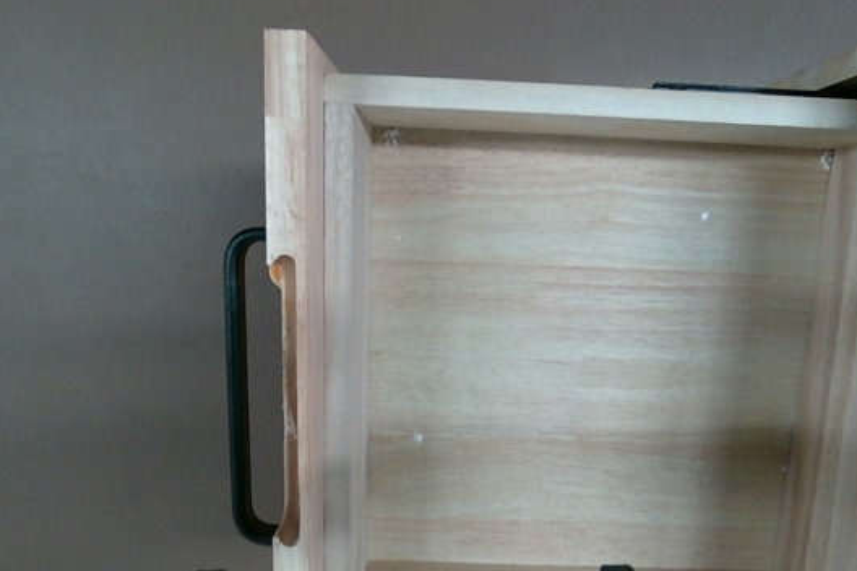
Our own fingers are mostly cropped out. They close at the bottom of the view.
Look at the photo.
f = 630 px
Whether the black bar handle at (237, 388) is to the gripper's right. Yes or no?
no
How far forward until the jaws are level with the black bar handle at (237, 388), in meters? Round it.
about 0.16 m
